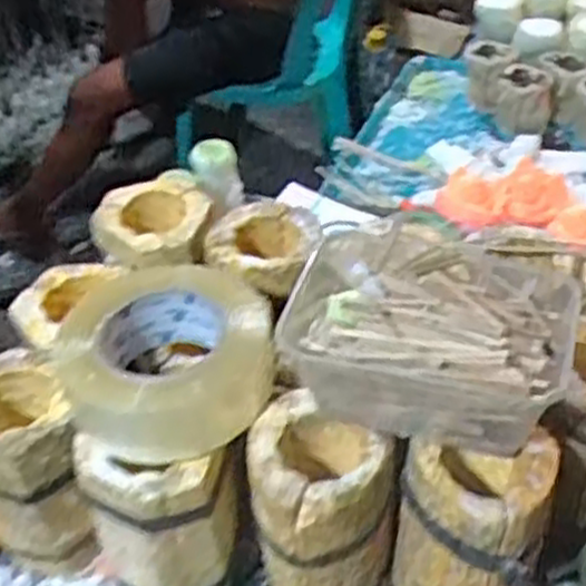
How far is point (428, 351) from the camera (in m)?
0.51
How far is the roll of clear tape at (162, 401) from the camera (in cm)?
55.2
